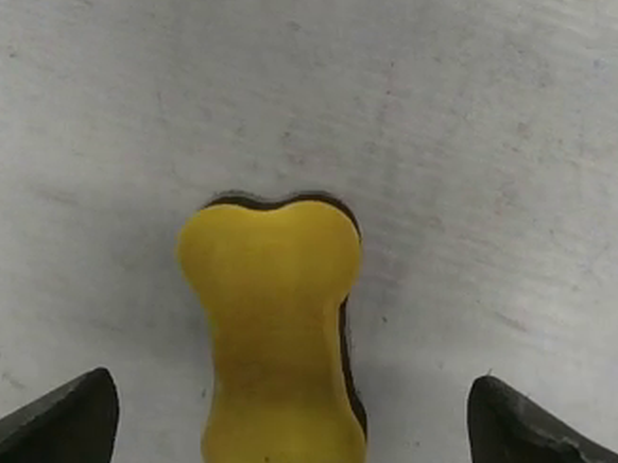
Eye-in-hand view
[INFO] fingertip approach offset of the yellow eraser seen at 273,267 (cm): 2.6
[INFO] the yellow eraser horizontal offset from tool tip (cm): left 0.4
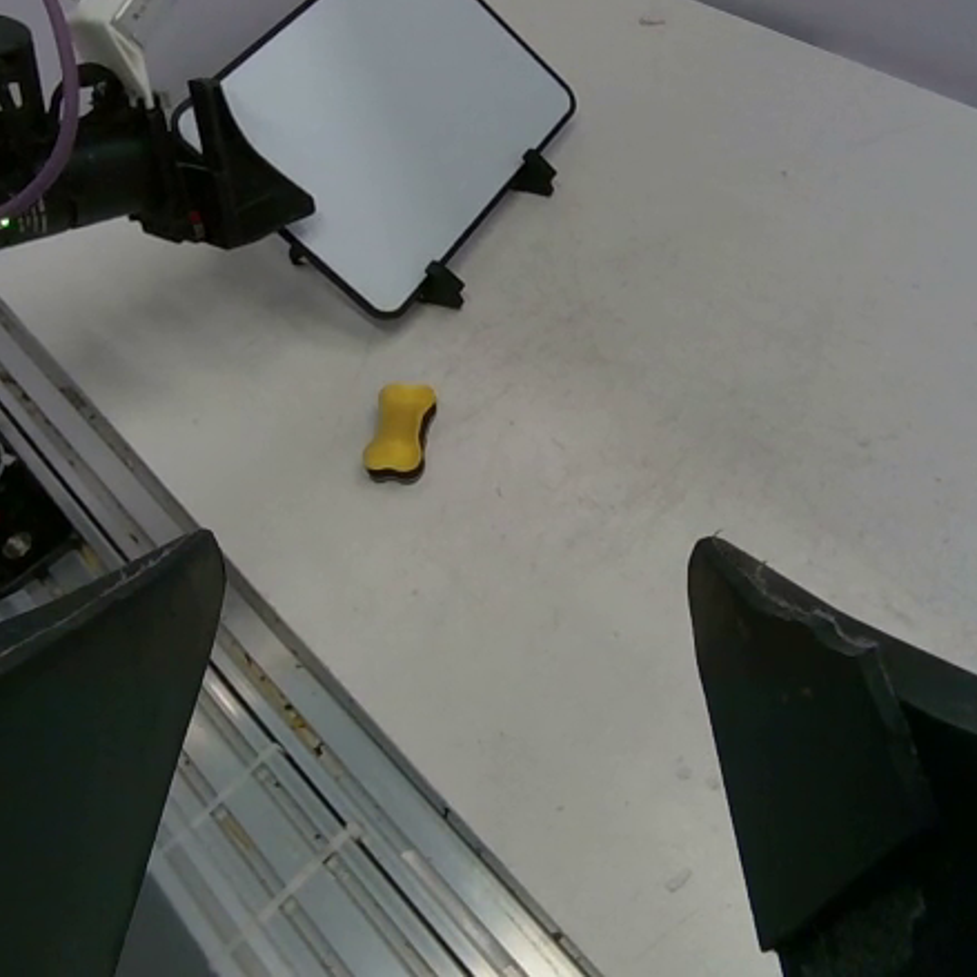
[INFO] fingertip approach offset of the yellow eraser seen at 392,455 (cm): 28.5
[INFO] the yellow eraser seen at 392,455 horizontal offset from tool tip (cm): left 6.0
